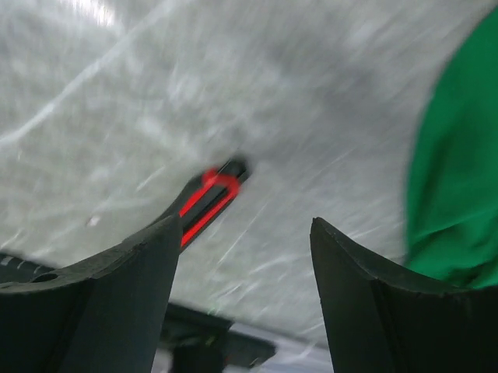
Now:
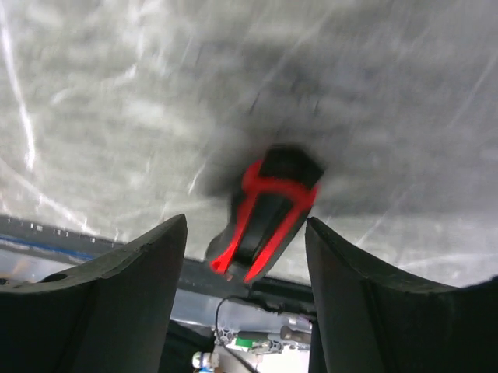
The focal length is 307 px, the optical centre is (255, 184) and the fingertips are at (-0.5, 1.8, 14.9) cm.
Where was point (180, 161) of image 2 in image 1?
[148, 163]
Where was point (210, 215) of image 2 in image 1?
[138, 214]
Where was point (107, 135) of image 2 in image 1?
[108, 134]
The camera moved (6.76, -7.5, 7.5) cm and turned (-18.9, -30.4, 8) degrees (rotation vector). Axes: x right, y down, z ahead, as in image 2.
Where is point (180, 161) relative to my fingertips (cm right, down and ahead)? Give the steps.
In image 1: (148, 163)
Lens distortion: small
With the camera's turn undone = (148, 163) rotated by (18.9, 30.4, -8) degrees = (306, 60)
Disparity in x = 306 − 180 = 126 px
Pixels from centre = 306 − 255 = 51 px
Depth = (focal length × move right − pixels from centre × move ahead) ÷ disparity = (307 × 6.76 − 51 × 7.5) ÷ 126 = (2075.32 − 382.5) ÷ 126 = 1692.82 ÷ 126 = 13.4 cm
Right of the camera = (x − centre x) × depth ÷ focal length = (180 − 255) × 13.4 ÷ 307 = -3.3 cm
Down from the camera = (y − centre y) × depth ÷ focal length = (161 − 184) × 13.4 ÷ 307 = -1.0 cm
From the fingertips = (right, down, depth) − fingertips = (-3.3, -1.0, 13.4) − (-0.5, 1.8, 14.9) = (-2.8, -2.8, -1.5) cm
Between the fingers? no
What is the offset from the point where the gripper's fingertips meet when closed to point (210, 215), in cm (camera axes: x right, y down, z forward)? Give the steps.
In image 1: (138, 214)
Lens distortion: small
With the camera's turn undone = (138, 214) rotated by (18.9, 30.4, -8) degrees = (305, 114)
Disparity in y = 114 − 215 = -101 px
Pixels from centre = 114 − 184 = -70 px
Depth = (focal length × move down − pixels from centre × move ahead) ÷ disparity = (307 × (-7.5) − (-70) × 7.5) ÷ (-101) = (-2302.5 − (-525)) ÷ (-101) = -1777.5 ÷ (-101) = 17.6 cm
Right of the camera = (x − centre x) × depth ÷ focal length = (210 − 255) × 17.6 ÷ 307 = -2.6 cm
Down from the camera = (y − centre y) × depth ÷ focal length = (215 − 184) × 17.6 ÷ 307 = 1.8 cm
From the fingertips = (right, down, depth) − fingertips = (-2.6, 1.8, 17.6) − (-0.5, 1.8, 14.9) = (-2.1, 0.0, 2.7) cm
Between the fingers? no
